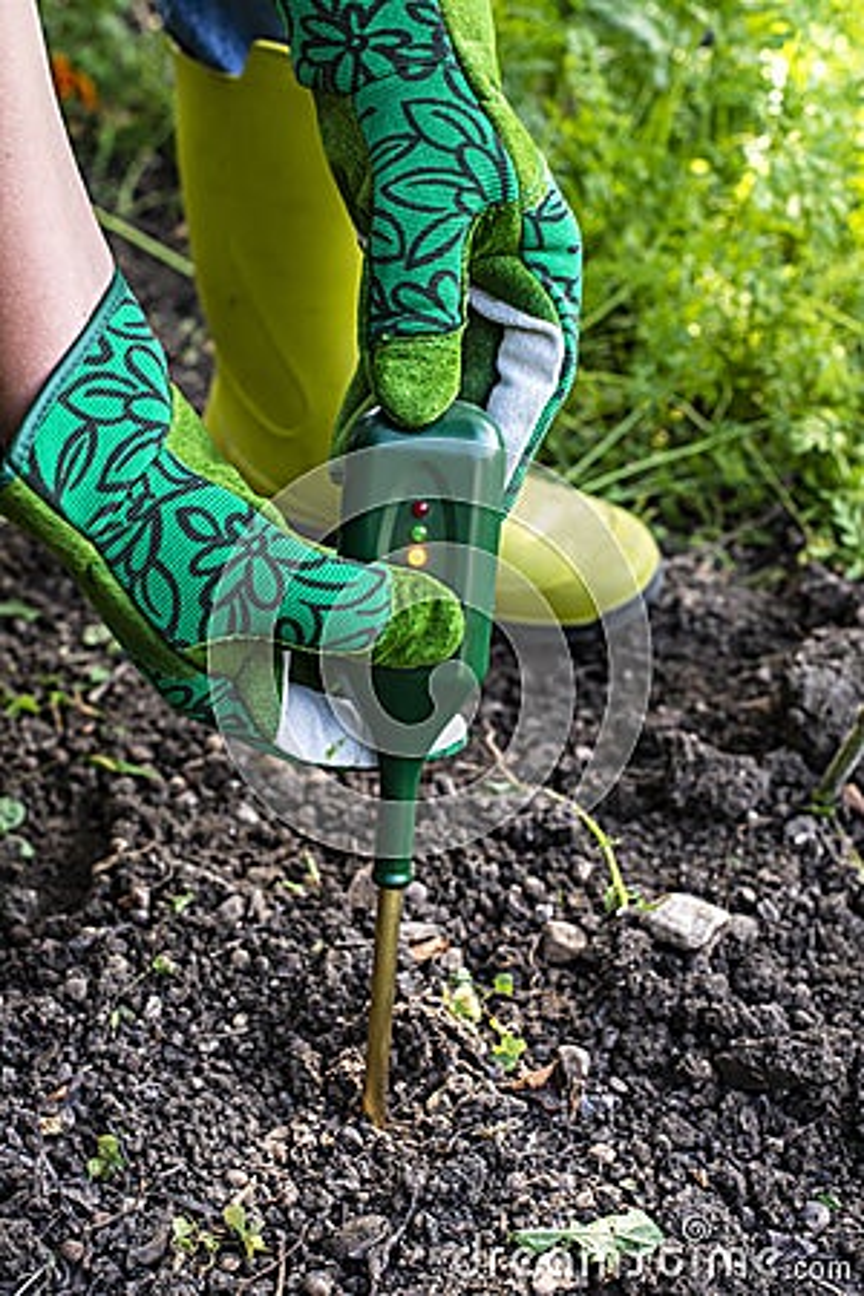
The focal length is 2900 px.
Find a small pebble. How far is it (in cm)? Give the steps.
Pixel: (686, 923)
Endpoints: (646, 920), (727, 923)
Apparent span = √((727 − 646)² + (923 − 920)²) = 81 px
True span ≈ 3.2 cm
Depth = focal length × true span / apparent span = 2900 × 3.2 / 81 = 114.6 cm
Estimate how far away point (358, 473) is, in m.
0.989
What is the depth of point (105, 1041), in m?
1.116
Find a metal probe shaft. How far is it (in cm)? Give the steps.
Pixel: (390, 914)
Endpoints: (375, 1124), (401, 758)
Apparent span = √((401 − 375)² + (1124 − 758)²) = 367 px
True span ≈ 13.2 cm
Depth = focal length × true span / apparent span = 2900 × 13.2 / 367 = 104.3 cm
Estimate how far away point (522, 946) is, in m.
1.181
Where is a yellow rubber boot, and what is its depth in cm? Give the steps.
Pixel: (315, 352)
Endpoints: (177, 53), (568, 629)
Apparent span = √((568 − 177)² + (629 − 53)²) = 696 px
True span ≈ 32.3 cm
Depth = focal length × true span / apparent span = 2900 × 32.3 / 696 = 134.6 cm
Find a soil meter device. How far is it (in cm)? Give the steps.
Pixel: (413, 707)
Endpoints: (378, 1121), (459, 401)
Apparent span = √((459 − 378)² + (1121 − 401)²) = 725 px
True span ≈ 25.0 cm
Depth = focal length × true span / apparent span = 2900 × 25.0 / 725 = 100.0 cm
